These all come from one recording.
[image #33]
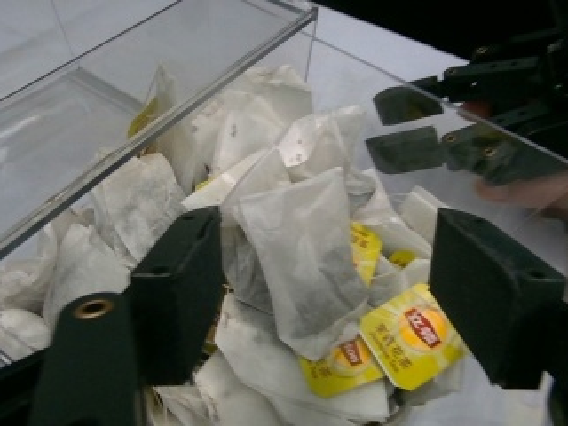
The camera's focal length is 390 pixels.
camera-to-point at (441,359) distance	126 mm.
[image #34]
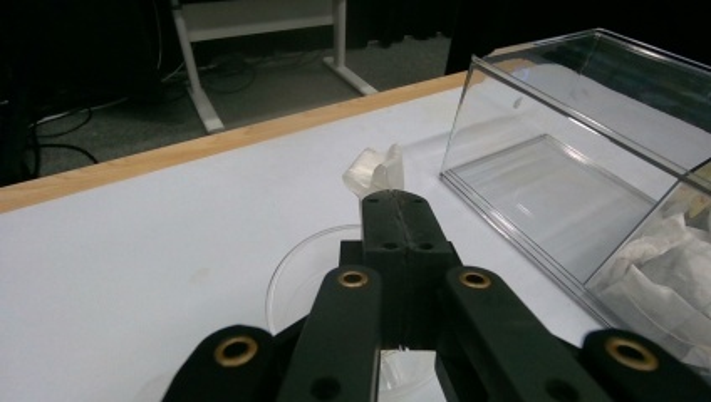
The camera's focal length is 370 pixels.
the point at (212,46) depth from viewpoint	1889 mm.
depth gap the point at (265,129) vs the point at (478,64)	153 mm.
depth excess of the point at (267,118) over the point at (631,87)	1268 mm.
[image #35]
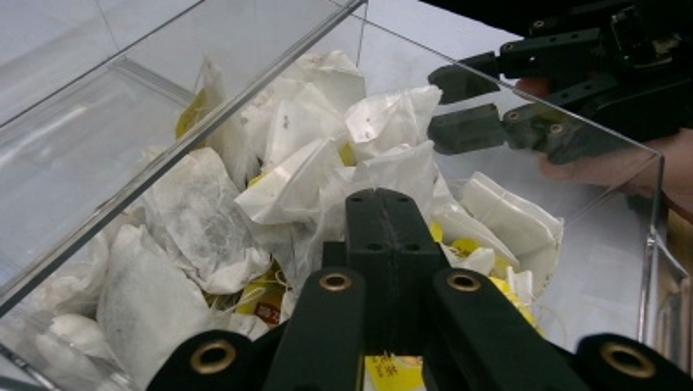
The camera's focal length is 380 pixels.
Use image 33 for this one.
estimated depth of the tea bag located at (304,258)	127 mm.
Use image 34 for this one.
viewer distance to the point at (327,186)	315 mm.
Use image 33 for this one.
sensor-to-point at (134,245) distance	134 mm.
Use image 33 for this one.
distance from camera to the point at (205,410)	117 mm.
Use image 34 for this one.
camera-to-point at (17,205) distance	298 mm.
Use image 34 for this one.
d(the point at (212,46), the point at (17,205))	1849 mm.
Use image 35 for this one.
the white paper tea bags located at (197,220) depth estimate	130 mm.
